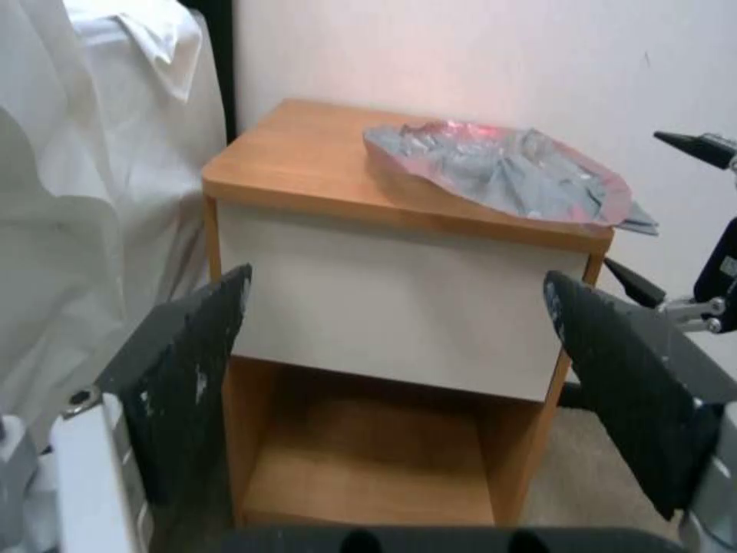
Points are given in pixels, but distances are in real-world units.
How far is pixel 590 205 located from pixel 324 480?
18.16 inches

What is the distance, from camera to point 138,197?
353 millimetres

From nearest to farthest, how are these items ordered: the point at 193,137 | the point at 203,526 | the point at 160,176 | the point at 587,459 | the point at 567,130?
the point at 160,176
the point at 193,137
the point at 203,526
the point at 567,130
the point at 587,459

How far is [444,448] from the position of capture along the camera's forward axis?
0.633 meters

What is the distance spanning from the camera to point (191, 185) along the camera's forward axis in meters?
0.448

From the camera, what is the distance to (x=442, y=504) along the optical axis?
564mm

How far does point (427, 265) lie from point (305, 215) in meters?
0.122

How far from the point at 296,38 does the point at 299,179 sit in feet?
1.082

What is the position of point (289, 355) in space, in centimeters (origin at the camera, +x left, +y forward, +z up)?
(9.0, 42.3, -6.8)

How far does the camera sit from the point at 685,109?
1.954 ft

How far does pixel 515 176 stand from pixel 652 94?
1.463 feet

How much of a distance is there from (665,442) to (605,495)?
2.521 feet

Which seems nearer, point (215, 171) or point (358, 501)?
point (215, 171)

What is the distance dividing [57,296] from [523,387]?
41.5 cm

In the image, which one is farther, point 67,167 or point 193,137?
point 193,137

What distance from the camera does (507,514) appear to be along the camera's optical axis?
0.506m

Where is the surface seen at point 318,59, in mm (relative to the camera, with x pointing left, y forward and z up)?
(84, 613, 264)

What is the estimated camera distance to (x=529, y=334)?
390mm

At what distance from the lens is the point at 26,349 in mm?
207

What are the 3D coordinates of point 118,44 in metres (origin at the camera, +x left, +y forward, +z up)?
(0.235, 0.349, 0.162)

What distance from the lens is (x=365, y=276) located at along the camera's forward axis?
0.378 m

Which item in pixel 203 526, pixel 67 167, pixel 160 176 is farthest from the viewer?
pixel 203 526
